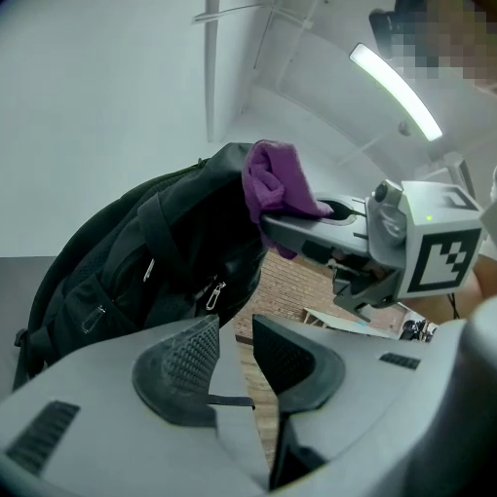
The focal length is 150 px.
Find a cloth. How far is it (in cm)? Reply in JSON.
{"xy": [271, 185], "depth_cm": 12.2}
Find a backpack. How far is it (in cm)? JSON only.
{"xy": [150, 262], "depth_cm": 12.8}
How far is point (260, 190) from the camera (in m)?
0.12
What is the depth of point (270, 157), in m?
0.11
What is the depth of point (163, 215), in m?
0.12
